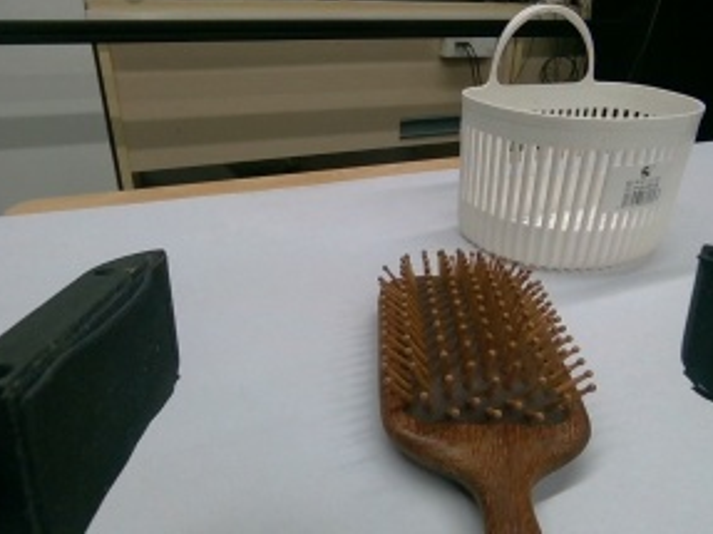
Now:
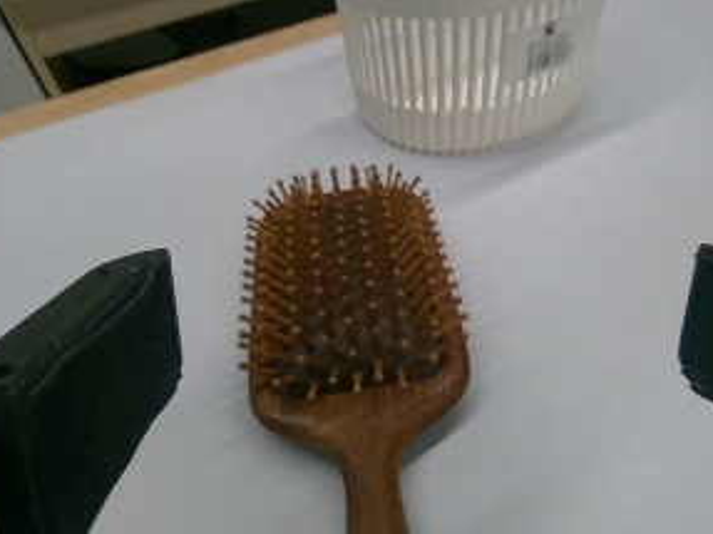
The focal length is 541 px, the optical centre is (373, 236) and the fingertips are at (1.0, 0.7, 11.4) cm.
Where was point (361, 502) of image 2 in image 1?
[502, 515]
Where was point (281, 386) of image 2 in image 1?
[416, 409]
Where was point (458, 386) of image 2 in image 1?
[582, 436]
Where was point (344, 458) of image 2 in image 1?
[480, 476]
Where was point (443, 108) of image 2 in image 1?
[546, 224]
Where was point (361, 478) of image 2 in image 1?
[499, 494]
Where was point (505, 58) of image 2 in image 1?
[606, 189]
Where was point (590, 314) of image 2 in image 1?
[694, 407]
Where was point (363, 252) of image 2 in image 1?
[480, 311]
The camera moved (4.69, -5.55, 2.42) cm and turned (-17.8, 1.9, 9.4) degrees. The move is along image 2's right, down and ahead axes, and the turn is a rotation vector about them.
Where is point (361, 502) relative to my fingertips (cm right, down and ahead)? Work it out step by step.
In image 1: (502, 515)
Lens distortion: small
Corrected for the turn = (502, 515) rotated by (17.8, -1.9, -9.4) degrees = (498, 306)
Parallax in y = 306 - 502 = -196 px
Pixels from centre = 306 - 236 = 70 px
Depth = (focal length × move down - pixels from centre × move ahead) / parallax = (541 × (-5.55) - 70 × 2.42) / (-196) = (-3002.55 - 169.4) / (-196) = -3171.95 / (-196) = 16.2 cm
Right of the camera = (x - centre x) × depth / focal length = (361 - 373) × 16.2 / 541 = -0.4 cm
Down from the camera = (y - centre y) × depth / focal length = (502 - 236) × 16.2 / 541 = 8.0 cm
From the fingertips = (right, down, depth) - fingertips = (-0.4, 8.0, 16.2) - (1.0, 0.7, 11.4) = (-1.4, 7.3, 4.8) cm
Between the fingers? no
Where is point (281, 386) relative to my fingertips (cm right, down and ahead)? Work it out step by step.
In image 1: (416, 409)
Lens distortion: small
Corrected for the turn = (416, 409) rotated by (17.8, -1.9, -9.4) degrees = (409, 229)
Parallax in y = 229 - 386 = -157 px
Pixels from centre = 229 - 236 = -7 px
Depth = (focal length × move down - pixels from centre × move ahead) / parallax = (541 × (-5.55) - (-7) × 2.42) / (-157) = (-3002.55 - (-16.94)) / (-157) = -2985.61 / (-157) = 19.0 cm
Right of the camera = (x - centre x) × depth / focal length = (281 - 373) × 19.0 / 541 = -3.2 cm
Down from the camera = (y - centre y) × depth / focal length = (386 - 236) × 19.0 / 541 = 5.3 cm
From the fingertips = (right, down, depth) - fingertips = (-3.2, 5.3, 19.0) - (1.0, 0.7, 11.4) = (-4.2, 4.6, 7.6) cm
Between the fingers? no
